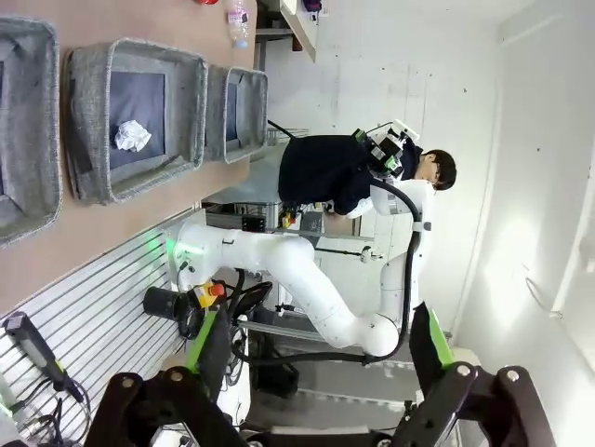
| Euclidean the paper wad at (133, 137)–pixel (484, 40) (m) | 3.8 |
| Euclidean pixel (338, 30)–pixel (526, 166) (m) | 2.3 |
| Euclidean pixel (14, 155)–pixel (513, 377) (m) | 0.5 |
| Euclidean pixel (487, 141)–pixel (553, 26) (m) | 1.6 |
| pixel (484, 40) observed depth (m) | 2.9 |
